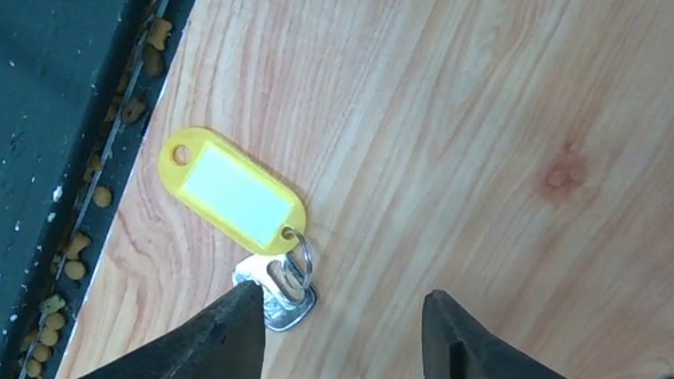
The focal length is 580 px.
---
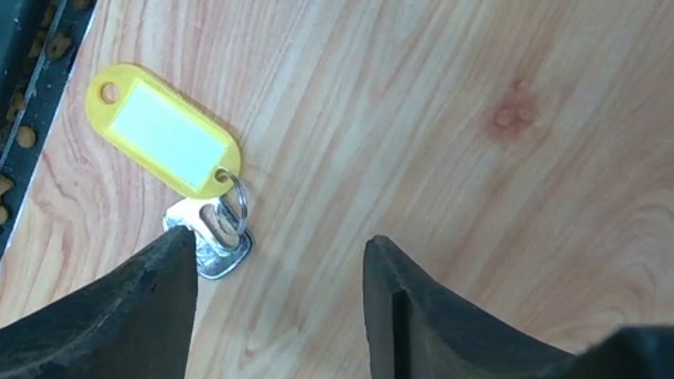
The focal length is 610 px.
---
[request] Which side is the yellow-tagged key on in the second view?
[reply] left
